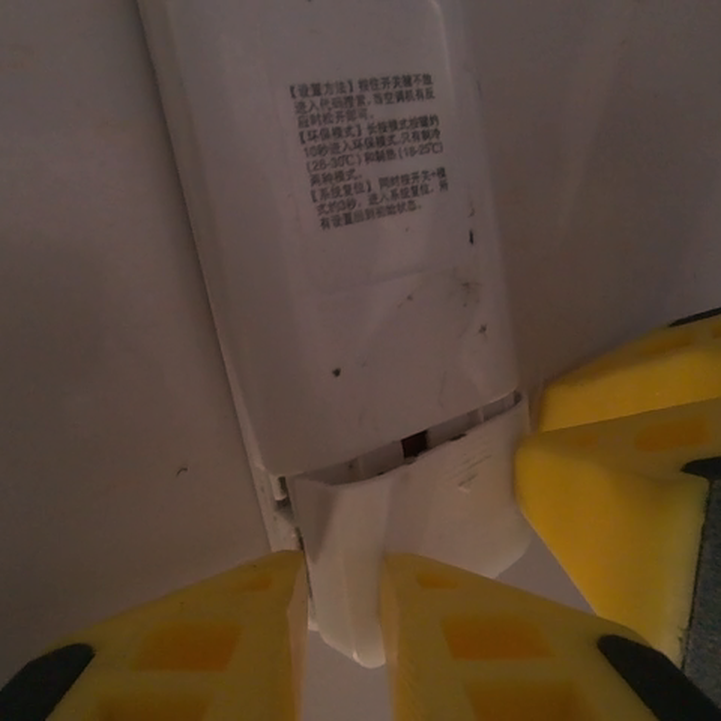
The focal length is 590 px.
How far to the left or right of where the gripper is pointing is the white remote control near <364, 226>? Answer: right: 0.3 centimeters
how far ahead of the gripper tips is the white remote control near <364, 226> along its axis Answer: 2.0 centimeters
